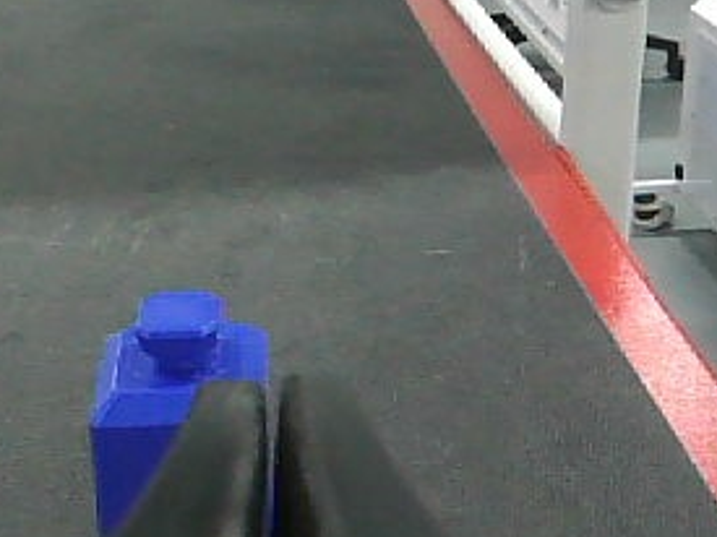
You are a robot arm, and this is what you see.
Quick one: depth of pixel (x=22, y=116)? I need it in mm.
I'd estimate 727 millimetres.
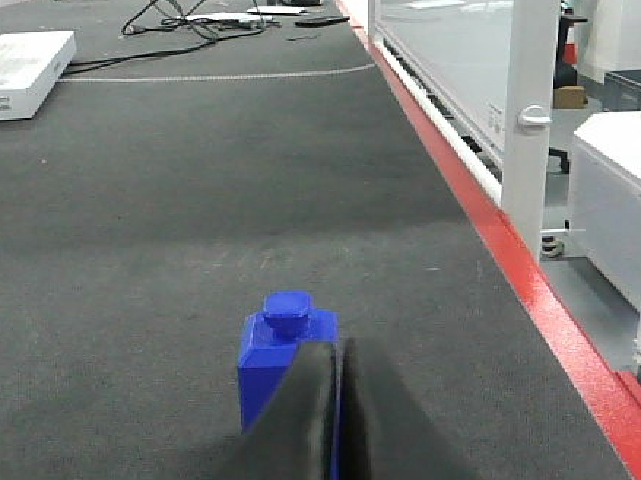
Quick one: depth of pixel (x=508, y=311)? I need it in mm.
I'd estimate 496 millimetres.
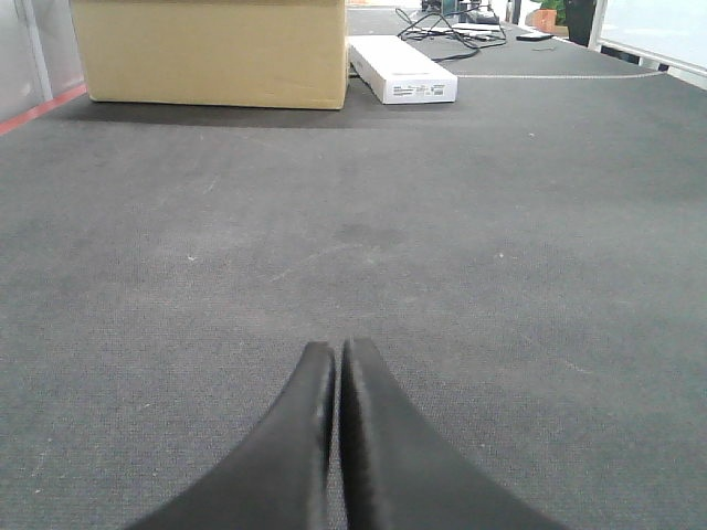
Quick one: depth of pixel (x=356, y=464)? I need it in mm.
I'd estimate 92 millimetres.
